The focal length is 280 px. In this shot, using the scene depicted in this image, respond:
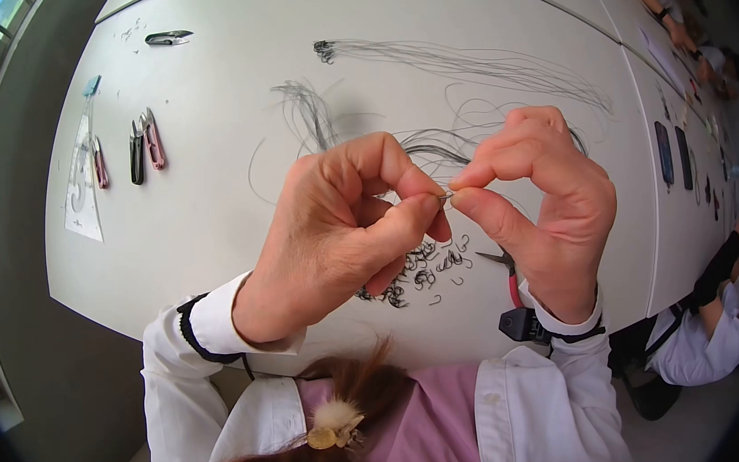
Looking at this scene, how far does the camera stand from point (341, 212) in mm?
120

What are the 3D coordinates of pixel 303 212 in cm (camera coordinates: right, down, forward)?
(-2.8, -0.7, 11.3)

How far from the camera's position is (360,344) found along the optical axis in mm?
280

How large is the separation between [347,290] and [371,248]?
0.87 inches

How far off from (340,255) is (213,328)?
8.9cm

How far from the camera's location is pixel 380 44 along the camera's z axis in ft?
0.906

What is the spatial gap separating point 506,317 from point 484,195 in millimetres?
181

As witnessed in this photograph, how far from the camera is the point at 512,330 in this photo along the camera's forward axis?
229 millimetres

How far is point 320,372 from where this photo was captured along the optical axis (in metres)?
0.267

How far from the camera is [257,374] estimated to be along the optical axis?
0.277 m

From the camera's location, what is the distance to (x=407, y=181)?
0.122 meters

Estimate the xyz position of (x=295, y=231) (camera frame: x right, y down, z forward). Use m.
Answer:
(-0.031, 0.000, 0.113)

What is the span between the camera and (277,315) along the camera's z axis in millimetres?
112

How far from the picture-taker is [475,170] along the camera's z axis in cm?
11.1

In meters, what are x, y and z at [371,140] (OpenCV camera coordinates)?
(0.001, -0.041, 0.120)
